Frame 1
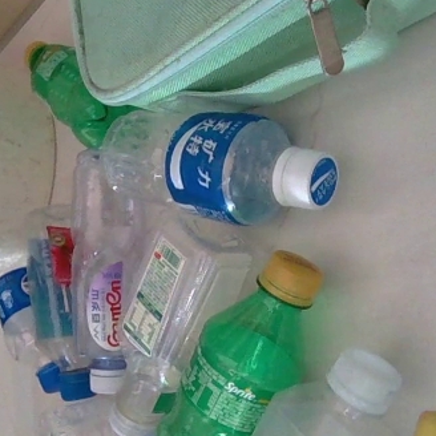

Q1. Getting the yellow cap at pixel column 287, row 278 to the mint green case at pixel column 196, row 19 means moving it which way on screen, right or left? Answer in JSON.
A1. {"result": "left"}

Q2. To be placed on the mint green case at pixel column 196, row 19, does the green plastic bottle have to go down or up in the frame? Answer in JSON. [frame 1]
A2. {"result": "up"}

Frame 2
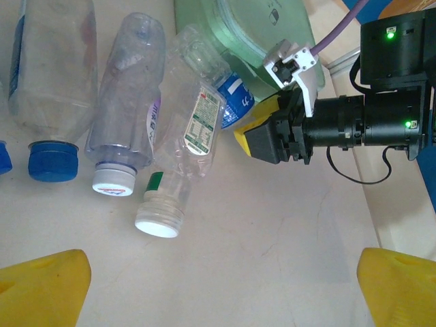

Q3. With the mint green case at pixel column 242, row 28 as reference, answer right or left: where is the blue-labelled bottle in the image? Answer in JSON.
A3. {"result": "left"}

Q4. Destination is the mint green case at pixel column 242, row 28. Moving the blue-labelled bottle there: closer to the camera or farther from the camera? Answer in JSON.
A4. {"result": "farther"}

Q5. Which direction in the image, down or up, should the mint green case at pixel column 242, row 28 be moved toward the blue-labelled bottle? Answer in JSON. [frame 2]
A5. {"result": "down"}

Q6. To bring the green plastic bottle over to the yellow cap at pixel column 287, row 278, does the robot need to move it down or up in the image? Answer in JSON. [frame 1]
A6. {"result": "up"}

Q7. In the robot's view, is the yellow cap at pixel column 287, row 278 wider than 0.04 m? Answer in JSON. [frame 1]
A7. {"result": false}

